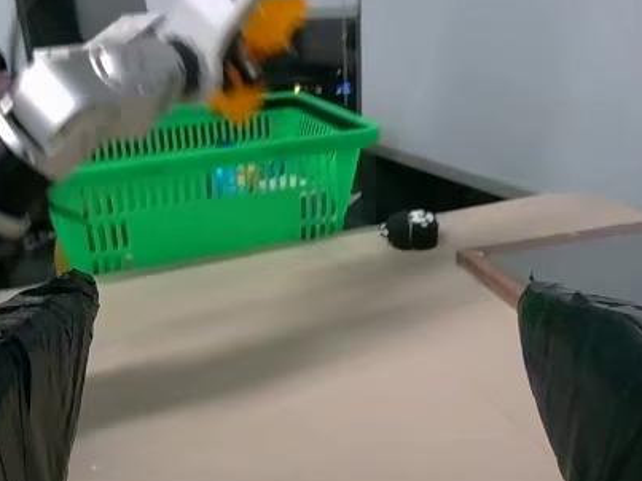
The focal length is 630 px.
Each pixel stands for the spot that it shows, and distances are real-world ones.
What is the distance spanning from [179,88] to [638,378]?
39.5 cm

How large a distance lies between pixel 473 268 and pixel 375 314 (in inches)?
5.27

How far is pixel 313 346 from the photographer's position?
1.688ft

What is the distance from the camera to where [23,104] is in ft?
1.22

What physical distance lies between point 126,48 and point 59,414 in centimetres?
36.4

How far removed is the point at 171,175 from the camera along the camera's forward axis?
66.7 cm

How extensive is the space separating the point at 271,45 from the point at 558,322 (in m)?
0.42

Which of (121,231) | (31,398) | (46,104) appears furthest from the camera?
(121,231)

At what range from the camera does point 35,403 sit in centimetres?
6.9

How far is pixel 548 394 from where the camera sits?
0.311 feet

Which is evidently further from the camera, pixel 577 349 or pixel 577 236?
pixel 577 236

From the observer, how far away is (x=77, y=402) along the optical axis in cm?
8.8

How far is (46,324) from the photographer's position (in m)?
0.08

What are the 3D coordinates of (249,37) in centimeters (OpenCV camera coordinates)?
(-5.2, -14.8, 45.8)

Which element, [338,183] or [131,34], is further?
[338,183]

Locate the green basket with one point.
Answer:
[215,188]

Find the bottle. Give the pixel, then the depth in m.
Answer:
[265,18], 0.457 m

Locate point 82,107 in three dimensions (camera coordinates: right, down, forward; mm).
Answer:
(-144, -81, 368)

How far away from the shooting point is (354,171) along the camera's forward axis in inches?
30.69
